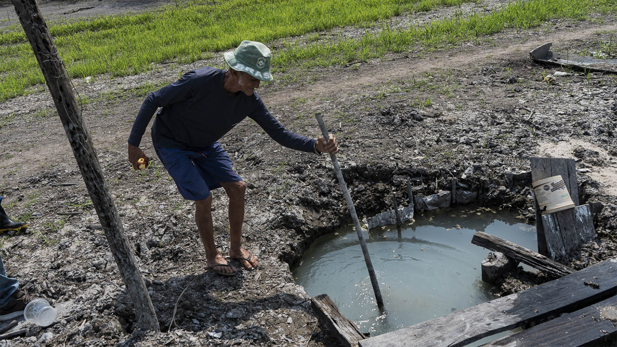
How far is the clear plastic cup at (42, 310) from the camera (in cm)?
323.8
